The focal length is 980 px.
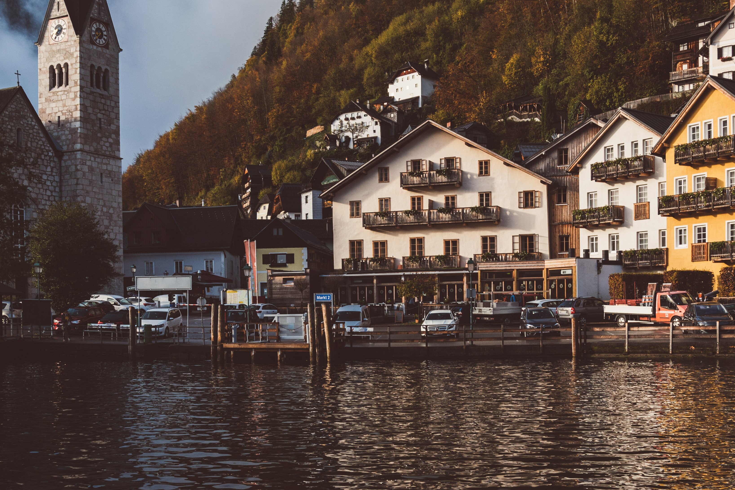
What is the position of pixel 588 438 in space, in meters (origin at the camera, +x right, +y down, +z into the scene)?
(4.62, 4.04, 20.38)

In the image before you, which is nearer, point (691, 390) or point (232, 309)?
point (691, 390)

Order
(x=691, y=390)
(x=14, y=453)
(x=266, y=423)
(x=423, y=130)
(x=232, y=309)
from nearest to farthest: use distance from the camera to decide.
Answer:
(x=14, y=453) → (x=266, y=423) → (x=691, y=390) → (x=232, y=309) → (x=423, y=130)

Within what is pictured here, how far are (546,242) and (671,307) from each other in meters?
20.2

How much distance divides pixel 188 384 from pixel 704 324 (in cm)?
2327

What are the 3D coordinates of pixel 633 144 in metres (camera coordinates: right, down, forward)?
(18.15, -6.82, 66.21)

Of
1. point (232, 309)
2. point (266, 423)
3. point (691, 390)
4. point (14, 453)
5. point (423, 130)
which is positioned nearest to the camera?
point (14, 453)

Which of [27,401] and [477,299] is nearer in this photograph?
[27,401]

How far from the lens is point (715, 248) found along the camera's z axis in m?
57.5

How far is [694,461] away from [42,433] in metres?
14.8

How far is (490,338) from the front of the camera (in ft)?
151

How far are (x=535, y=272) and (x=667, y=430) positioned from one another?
1904 inches

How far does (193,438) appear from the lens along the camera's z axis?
2241cm

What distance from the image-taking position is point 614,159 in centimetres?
6707

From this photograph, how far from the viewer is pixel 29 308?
70.4 meters

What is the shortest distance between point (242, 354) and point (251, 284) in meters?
8.15

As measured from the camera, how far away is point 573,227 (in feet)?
227

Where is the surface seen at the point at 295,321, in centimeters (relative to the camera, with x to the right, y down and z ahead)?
(-333, 354, 4568)

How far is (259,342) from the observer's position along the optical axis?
45.1m

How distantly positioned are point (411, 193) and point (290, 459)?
2180 inches

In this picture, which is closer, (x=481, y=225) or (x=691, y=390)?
(x=691, y=390)

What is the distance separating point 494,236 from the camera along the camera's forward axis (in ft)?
233

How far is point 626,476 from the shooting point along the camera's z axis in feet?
53.7
